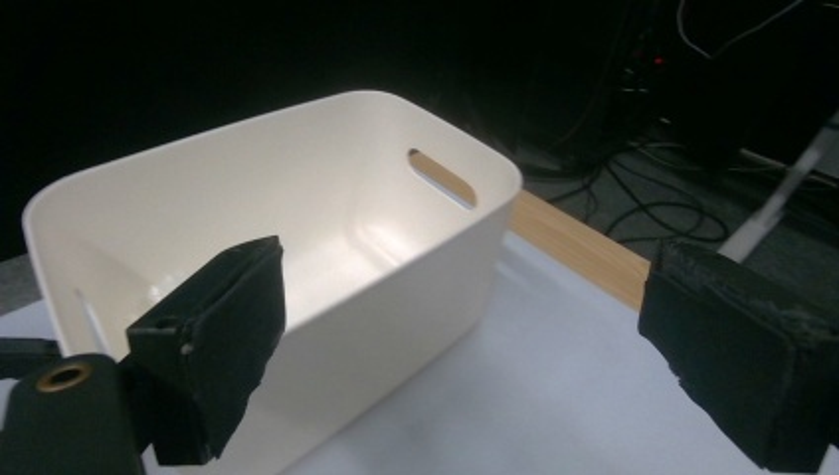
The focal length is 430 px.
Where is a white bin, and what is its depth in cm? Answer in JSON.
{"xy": [301, 173], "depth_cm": 37.1}
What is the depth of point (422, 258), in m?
0.225
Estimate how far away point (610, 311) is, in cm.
38.7
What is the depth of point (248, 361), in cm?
7.7
